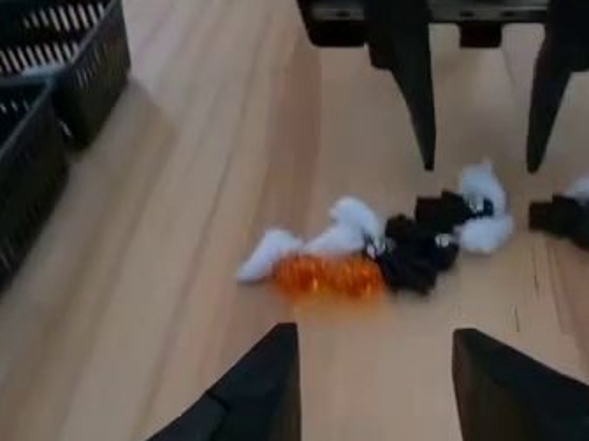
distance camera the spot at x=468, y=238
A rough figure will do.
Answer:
23 centimetres, roughly.
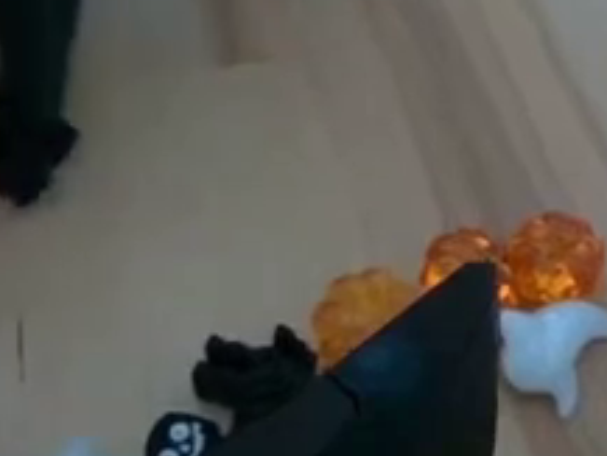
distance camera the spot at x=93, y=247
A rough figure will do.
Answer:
22 centimetres, roughly.
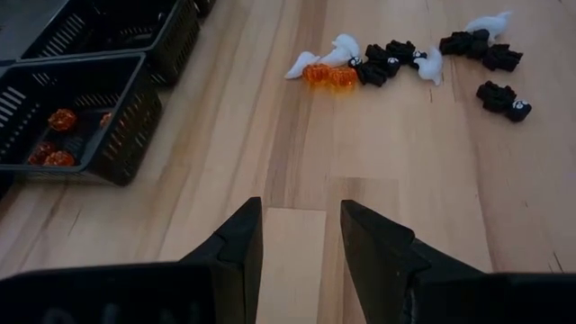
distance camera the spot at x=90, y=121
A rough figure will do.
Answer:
28 centimetres, roughly.
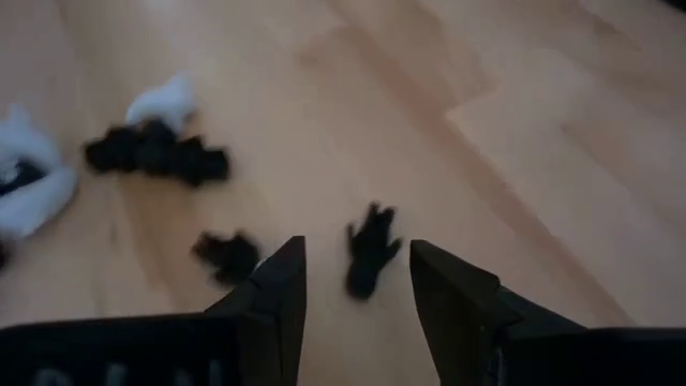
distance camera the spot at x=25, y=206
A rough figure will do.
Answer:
12 centimetres, roughly.
